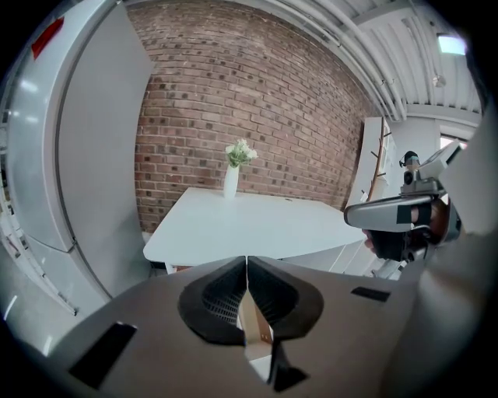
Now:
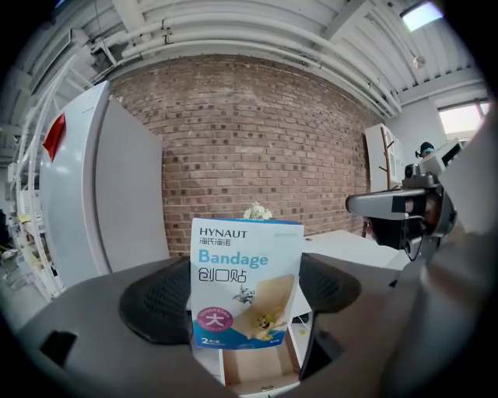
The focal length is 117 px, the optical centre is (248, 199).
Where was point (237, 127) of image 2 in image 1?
[238, 67]
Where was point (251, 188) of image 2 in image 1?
[239, 130]
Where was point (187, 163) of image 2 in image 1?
[174, 91]
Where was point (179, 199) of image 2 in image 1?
[156, 128]
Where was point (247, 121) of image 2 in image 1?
[250, 65]
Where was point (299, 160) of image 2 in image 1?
[295, 118]
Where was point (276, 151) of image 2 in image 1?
[273, 101]
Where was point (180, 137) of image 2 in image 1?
[174, 66]
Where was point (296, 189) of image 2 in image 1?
[285, 145]
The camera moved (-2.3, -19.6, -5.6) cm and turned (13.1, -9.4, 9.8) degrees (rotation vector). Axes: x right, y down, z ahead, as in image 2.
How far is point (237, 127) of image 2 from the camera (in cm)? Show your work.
Same point in image 1: (238, 67)
Lens distortion: too large to triangulate
Estimated depth ≈ 79.7 cm
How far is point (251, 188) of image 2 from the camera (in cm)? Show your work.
Same point in image 1: (239, 130)
Lens distortion: too large to triangulate
Estimated depth ≈ 85.2 cm
